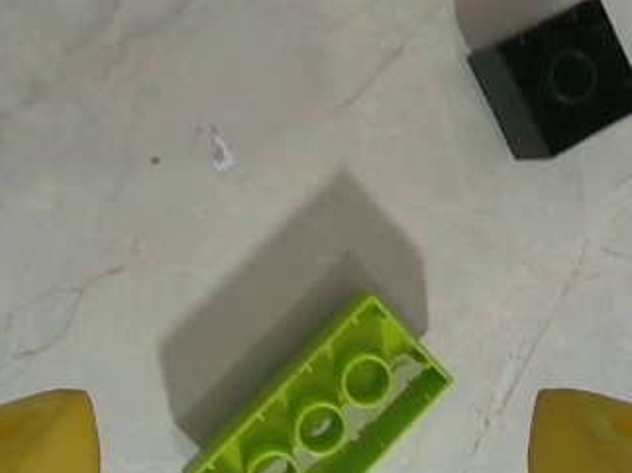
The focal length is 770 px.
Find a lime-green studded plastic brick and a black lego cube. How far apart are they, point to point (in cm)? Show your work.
Lime-green studded plastic brick: at (285, 462), depth ≈ 18.9 cm
Black lego cube: at (556, 81), depth ≈ 19.3 cm
Offset in the image plane ≈ 11.6 cm
Depth offset = 19.3 − 18.9 = 0.4 cm
Distance = √(offset in the image plane² + depth offset²) = √(11.6² + 0.4²) = 11.6 cm
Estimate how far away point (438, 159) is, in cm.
20.9
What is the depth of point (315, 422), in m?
0.19
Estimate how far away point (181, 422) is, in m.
0.19
